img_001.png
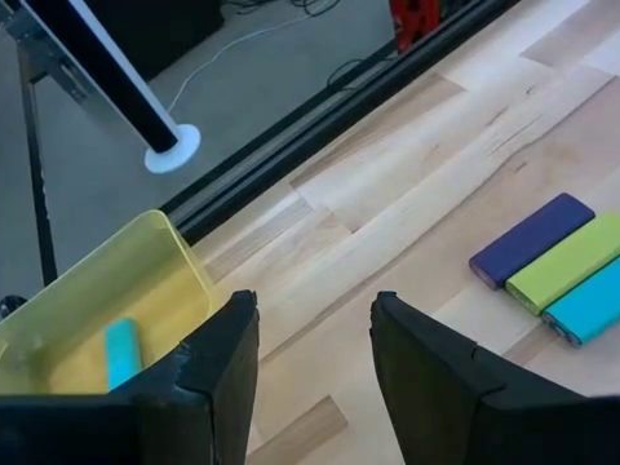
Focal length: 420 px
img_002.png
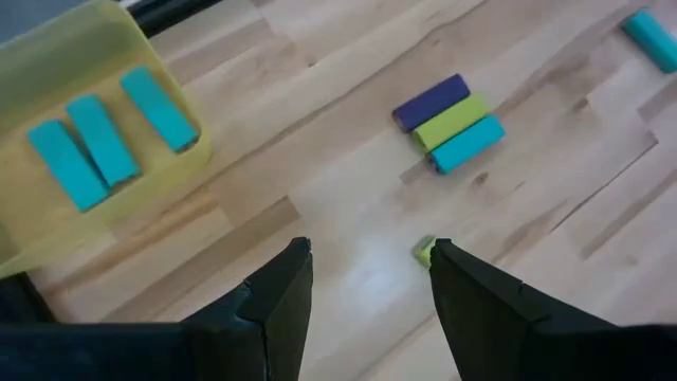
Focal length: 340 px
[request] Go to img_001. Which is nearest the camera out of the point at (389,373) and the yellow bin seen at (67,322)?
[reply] The point at (389,373).
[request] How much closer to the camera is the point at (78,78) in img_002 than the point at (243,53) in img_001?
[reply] 189.6 cm.
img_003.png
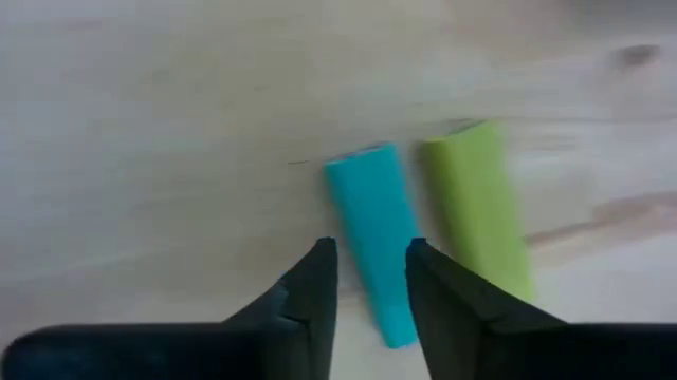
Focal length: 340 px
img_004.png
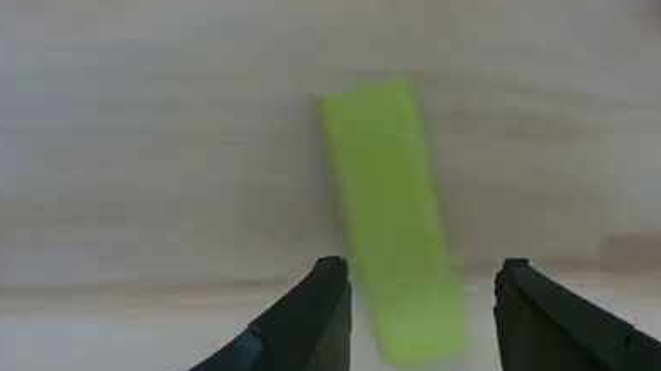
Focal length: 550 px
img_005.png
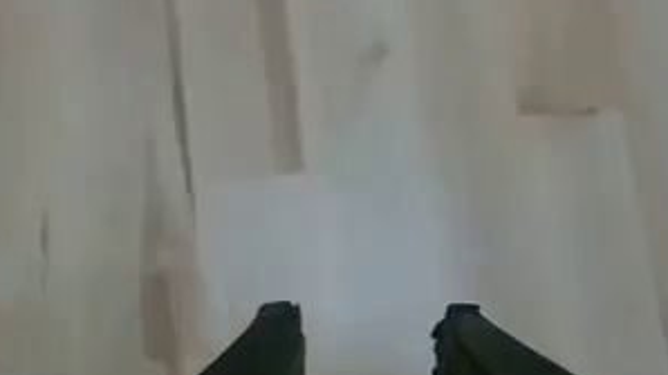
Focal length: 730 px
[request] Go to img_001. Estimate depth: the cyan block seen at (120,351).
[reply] 31.7 cm.
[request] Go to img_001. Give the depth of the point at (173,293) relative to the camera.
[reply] 35.5 cm.
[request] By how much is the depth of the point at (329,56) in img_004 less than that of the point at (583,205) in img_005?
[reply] 14.1 cm.
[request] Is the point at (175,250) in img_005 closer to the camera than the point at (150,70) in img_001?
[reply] Yep.
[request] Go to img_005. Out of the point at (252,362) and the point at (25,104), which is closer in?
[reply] The point at (252,362).
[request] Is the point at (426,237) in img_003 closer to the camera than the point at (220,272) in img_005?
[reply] Yep.
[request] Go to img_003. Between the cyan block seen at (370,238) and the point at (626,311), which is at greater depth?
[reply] The point at (626,311).
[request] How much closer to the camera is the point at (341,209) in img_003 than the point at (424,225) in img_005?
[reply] 16.3 cm.
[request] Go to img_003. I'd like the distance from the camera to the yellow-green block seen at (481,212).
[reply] 12.7 cm.
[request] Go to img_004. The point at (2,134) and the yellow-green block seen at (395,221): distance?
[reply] 11.6 cm.
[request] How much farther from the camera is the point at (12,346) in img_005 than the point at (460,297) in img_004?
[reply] 9.5 cm.
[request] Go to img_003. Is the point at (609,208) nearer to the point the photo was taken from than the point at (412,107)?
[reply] Nope.
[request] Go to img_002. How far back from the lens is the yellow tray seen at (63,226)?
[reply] 27.6 cm.
